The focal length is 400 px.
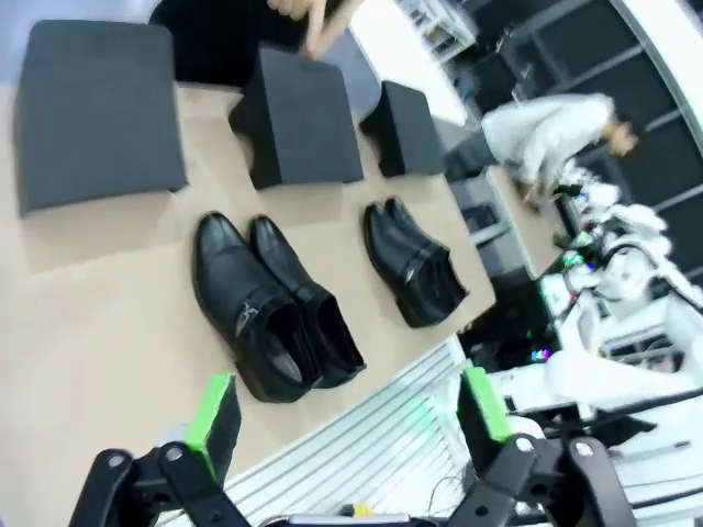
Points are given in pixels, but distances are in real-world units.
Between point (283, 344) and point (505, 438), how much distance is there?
1.428ft

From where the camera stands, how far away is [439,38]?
11.474 feet

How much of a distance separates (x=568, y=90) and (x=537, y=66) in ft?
1.53

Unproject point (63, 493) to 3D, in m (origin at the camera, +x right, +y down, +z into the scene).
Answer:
(-0.300, 0.234, 0.289)

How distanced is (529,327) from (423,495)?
1.29 meters

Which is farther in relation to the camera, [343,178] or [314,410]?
[343,178]

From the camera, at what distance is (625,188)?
3.46 metres

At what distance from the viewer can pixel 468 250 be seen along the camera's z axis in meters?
1.10

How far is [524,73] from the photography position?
3920 mm

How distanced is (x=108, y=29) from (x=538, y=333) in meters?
2.06

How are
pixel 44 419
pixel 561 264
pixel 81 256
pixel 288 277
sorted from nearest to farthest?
pixel 44 419 < pixel 81 256 < pixel 288 277 < pixel 561 264

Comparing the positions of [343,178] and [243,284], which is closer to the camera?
[243,284]

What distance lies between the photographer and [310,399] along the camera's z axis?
563 millimetres

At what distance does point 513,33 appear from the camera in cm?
385.4

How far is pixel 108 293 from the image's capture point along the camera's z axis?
0.41 meters

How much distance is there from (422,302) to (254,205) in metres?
0.35

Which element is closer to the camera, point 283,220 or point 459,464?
point 283,220

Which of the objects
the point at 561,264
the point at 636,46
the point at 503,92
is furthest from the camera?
the point at 503,92

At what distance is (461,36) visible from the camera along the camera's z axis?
10.714 ft

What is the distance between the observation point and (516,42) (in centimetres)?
387.0

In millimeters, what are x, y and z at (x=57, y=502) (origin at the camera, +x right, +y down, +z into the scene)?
(-305, 242, 280)

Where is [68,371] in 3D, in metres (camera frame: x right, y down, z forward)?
(-0.306, 0.111, 0.346)

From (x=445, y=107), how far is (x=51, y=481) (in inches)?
69.33
